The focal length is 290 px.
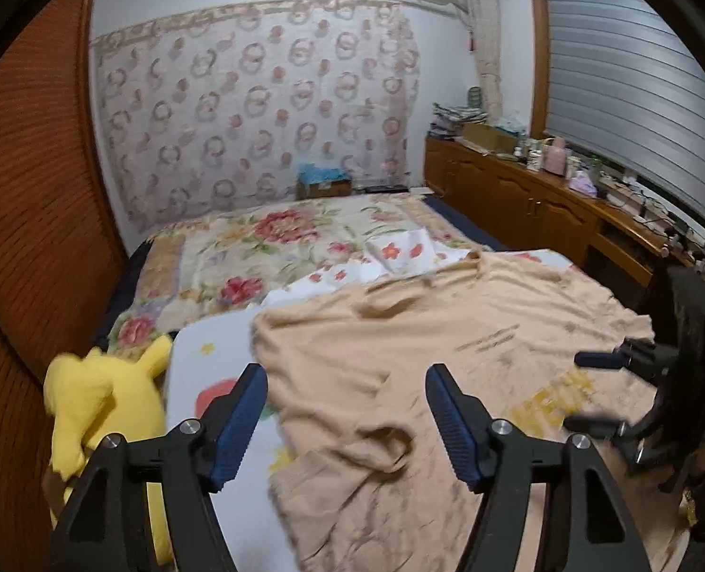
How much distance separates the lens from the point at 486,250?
1.021 metres

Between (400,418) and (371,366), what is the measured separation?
6.2 centimetres

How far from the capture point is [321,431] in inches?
8.47

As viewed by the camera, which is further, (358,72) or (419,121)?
(419,121)

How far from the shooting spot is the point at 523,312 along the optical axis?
0.335 metres

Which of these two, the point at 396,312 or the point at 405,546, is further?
the point at 396,312

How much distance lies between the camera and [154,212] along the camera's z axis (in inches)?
64.10

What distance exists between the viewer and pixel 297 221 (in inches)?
46.62

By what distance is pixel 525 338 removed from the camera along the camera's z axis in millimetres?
299

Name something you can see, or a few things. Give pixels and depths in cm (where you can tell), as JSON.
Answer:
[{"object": "yellow plush toy", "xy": [102, 406]}, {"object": "bed", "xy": [268, 245], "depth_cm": 101.4}]

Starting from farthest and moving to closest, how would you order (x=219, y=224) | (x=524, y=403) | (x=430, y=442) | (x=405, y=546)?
(x=219, y=224), (x=524, y=403), (x=430, y=442), (x=405, y=546)

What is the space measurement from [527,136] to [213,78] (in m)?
2.020

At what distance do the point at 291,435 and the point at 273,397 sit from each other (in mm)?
42

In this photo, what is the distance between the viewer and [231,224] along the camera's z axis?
1.160 meters

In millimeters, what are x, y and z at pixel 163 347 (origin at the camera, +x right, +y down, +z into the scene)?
(-370, 117, 478)

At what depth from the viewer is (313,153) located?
6.014ft

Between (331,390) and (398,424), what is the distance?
0.221 ft

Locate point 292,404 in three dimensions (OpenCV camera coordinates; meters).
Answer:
(-0.050, 0.101, 0.231)
